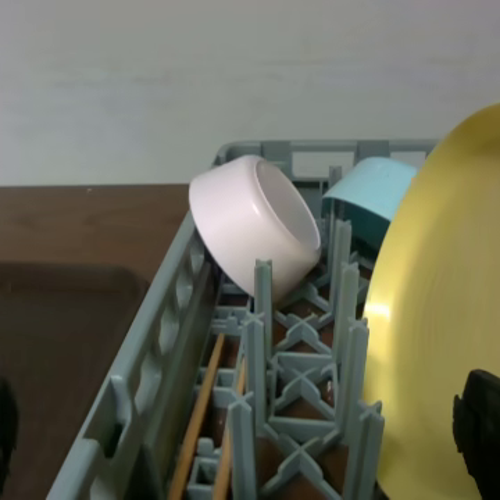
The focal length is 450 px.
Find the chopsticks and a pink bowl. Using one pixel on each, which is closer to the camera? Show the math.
Chopsticks: pixel (192, 434), depth ≈ 26.1 cm
Pink bowl: pixel (254, 222), depth ≈ 30.6 cm
Comparison: 26.1 < 30.6
Answer: chopsticks
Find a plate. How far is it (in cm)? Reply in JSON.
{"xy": [497, 278], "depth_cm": 21.2}
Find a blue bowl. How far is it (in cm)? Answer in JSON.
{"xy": [378, 195], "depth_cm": 31.4}
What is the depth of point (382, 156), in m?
0.442
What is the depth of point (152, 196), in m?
0.593
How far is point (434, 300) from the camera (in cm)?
25.8
